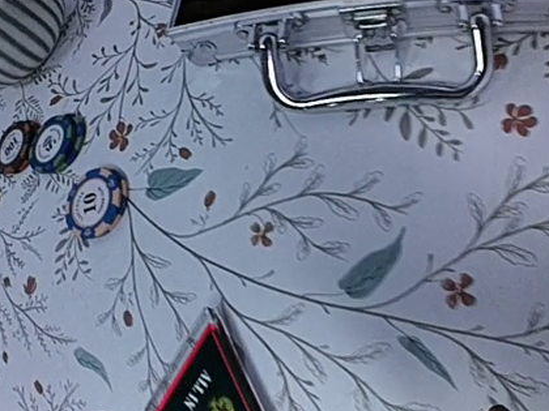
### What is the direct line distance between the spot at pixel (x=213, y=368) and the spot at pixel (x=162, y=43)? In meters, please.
0.190

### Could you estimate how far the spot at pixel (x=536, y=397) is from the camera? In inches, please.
5.4

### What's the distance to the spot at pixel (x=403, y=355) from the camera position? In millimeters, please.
160

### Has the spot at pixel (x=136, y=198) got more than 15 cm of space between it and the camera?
Yes.

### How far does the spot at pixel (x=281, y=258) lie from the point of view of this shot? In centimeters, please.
18.9

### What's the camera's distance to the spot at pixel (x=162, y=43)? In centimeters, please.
25.7

